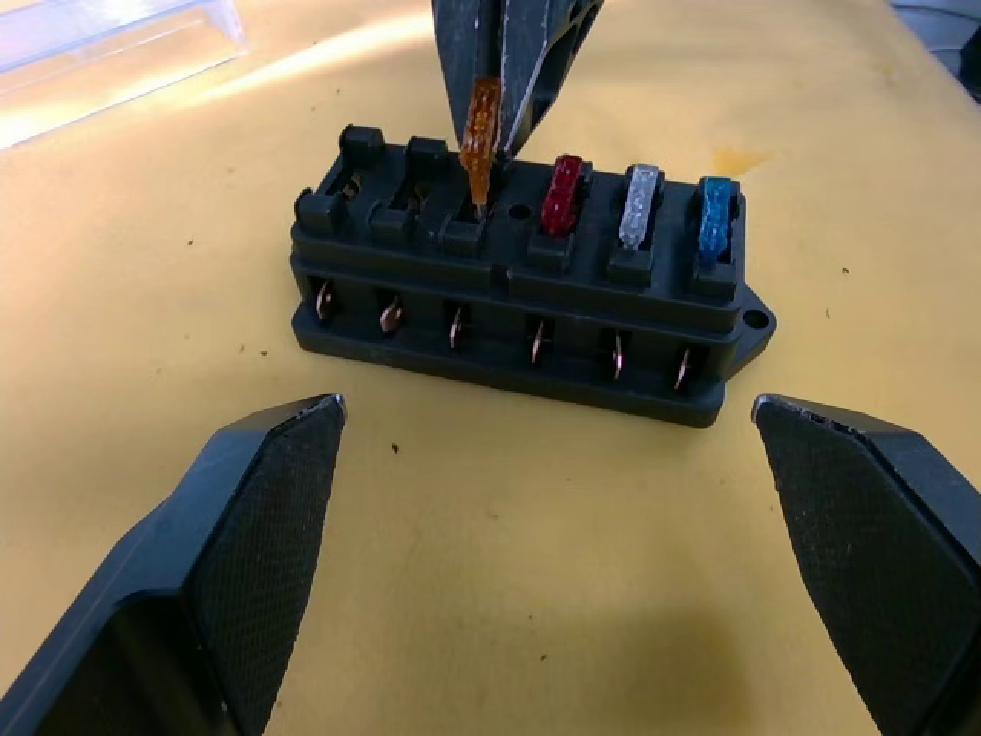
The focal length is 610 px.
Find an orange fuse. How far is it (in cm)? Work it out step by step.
Pixel: (479, 138)
Edges: (471, 196), (486, 77)
Span in the image = √((486 - 471)² + (196 - 77)²) = 120 px
True span ≈ 2.2 cm
Distance = focal length × true span / span in the image = 610 × 2.2 / 120 = 11.2 cm
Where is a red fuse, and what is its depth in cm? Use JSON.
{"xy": [566, 190], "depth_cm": 11.9}
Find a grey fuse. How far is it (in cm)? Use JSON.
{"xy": [639, 207], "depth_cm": 11.7}
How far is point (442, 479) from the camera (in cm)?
12.3
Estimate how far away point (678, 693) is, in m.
0.10
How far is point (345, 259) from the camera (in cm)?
12.6
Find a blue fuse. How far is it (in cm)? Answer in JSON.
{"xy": [716, 215], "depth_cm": 11.4}
